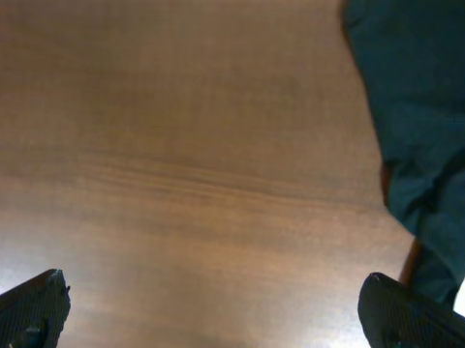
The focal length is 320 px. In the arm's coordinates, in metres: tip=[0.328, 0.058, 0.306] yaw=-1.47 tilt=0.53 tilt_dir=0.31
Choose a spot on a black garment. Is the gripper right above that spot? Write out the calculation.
Black garment: pixel (439, 48)
Going straight down, the gripper lands at: (244, 220)
Offset right in the picture ≈ 0.242 m
Offset up in the picture ≈ 0.214 m
Picture right, in the arm's axes = (cos(yaw), sin(yaw)) = (cos(-1.47), sin(-1.47)) = (0.101, -0.995)
Picture up, in the arm's axes = (-sin(yaw), cos(yaw)) = (0.995, 0.101)
Move = offset right × picture right + offset up × picture up = 0.242 × (0.101, -0.995) + 0.214 × (0.995, 0.101) = (0.237, -0.219) m
Target = tip + move = (0.328, 0.058) + (0.237, -0.219) = (0.565, -0.161) m
Distance to move = √(0.237² + (-0.219)²) = 0.323 m
Lined up (within 0.02 m)? 0.323 ≥ 0.02, so no
